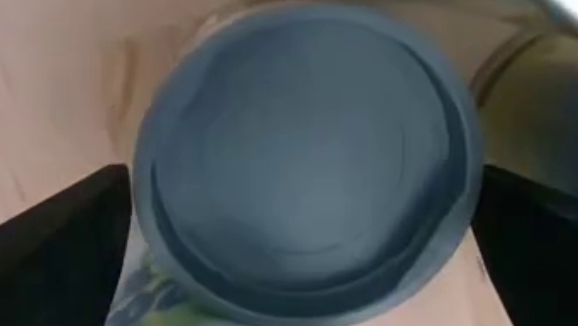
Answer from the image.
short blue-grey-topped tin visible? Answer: yes
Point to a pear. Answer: can't see any pear
